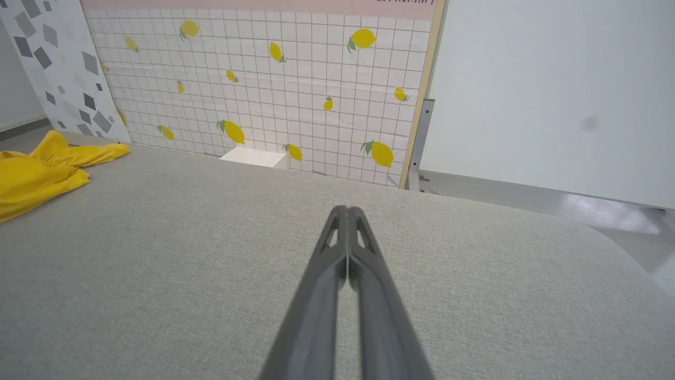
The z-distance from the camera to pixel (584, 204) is one hundred one centimetres.
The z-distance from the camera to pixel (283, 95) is ninety centimetres.
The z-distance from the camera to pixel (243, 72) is eighty-nine centimetres.
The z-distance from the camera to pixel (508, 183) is one hundred five centimetres.
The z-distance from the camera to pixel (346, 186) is forty-four centimetres.
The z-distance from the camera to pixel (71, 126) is one hundred twenty-four centimetres.
